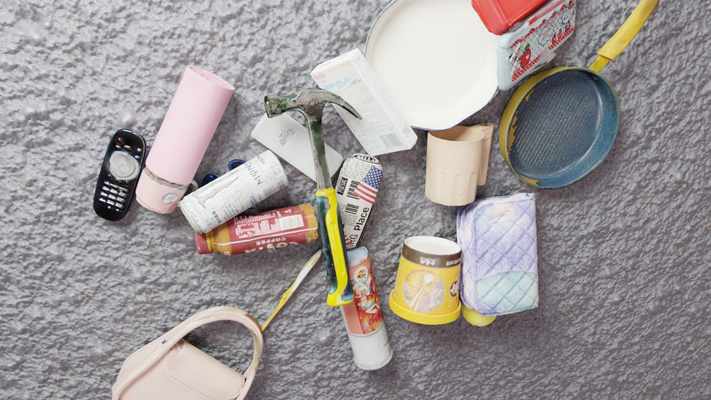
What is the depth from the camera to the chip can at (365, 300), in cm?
85.5
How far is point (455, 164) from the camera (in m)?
0.749
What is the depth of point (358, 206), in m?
0.767
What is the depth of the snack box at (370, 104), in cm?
71.3
